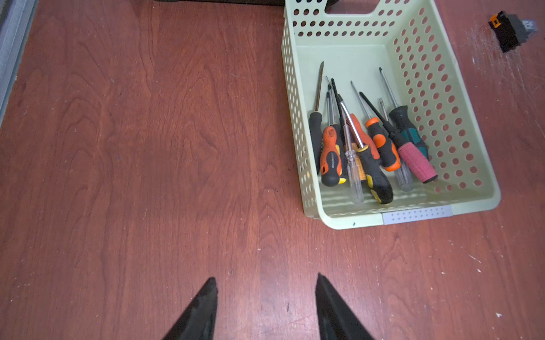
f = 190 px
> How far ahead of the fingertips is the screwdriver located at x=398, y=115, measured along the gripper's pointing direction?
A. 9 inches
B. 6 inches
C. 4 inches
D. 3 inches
A
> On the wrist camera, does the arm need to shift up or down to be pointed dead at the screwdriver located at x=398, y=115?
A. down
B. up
B
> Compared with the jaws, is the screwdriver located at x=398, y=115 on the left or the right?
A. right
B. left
A
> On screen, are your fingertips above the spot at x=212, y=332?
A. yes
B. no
A
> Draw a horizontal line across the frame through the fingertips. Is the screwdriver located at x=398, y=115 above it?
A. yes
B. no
A
